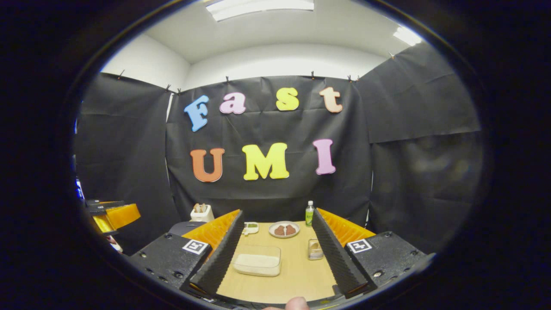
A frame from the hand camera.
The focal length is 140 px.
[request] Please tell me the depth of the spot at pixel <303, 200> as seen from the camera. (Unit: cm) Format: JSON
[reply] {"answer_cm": 103}
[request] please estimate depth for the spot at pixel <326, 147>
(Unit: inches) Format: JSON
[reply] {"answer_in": 42}
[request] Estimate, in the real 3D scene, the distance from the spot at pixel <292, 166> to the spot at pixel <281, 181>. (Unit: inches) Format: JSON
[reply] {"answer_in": 6}
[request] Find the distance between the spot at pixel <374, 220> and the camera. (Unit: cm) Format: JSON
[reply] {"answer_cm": 86}
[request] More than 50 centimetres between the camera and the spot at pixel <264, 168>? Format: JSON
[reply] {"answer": true}
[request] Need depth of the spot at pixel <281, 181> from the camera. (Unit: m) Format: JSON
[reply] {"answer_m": 1.05}
